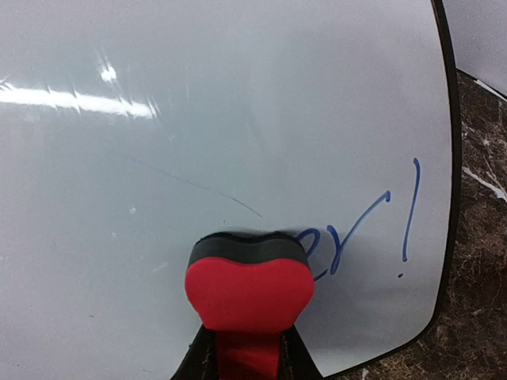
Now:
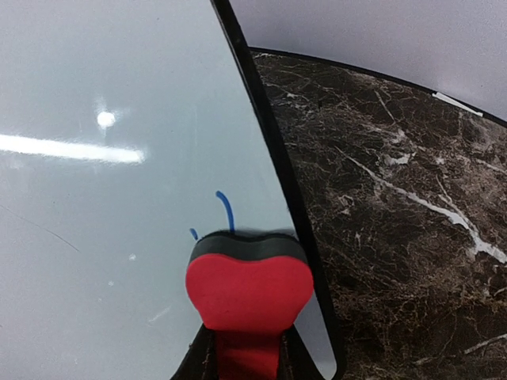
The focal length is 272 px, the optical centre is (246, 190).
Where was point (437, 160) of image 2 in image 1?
[484, 141]
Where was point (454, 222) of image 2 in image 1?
[498, 196]
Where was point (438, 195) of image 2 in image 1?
[486, 172]
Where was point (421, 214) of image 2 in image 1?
[474, 187]
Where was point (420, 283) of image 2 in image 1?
[475, 246]
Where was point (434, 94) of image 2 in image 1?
[475, 81]
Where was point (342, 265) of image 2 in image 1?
hidden
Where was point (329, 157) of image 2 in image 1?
hidden
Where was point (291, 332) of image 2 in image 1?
on the gripper
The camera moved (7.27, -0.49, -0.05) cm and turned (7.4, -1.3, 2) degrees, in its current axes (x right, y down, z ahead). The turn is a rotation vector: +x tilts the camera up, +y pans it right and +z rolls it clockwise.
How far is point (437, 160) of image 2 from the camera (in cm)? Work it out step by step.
Match in image 1: (484, 141)
Lens distortion: too large to triangulate
Depth by eye ≈ 19.3 cm
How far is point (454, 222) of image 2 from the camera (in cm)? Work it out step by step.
Match in image 1: (498, 196)
Lens distortion: too large to triangulate
Depth by eye ≈ 16.5 cm
